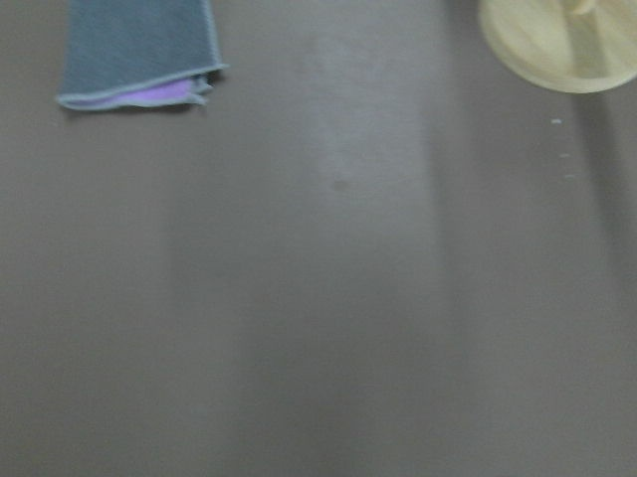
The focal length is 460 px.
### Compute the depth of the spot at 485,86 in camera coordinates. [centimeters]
37.5 cm

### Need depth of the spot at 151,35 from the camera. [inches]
15.4 in

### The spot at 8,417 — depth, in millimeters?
322 mm

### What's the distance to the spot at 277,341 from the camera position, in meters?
0.328 m

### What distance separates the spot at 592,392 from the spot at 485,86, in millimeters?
242 mm

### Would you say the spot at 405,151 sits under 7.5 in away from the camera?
no

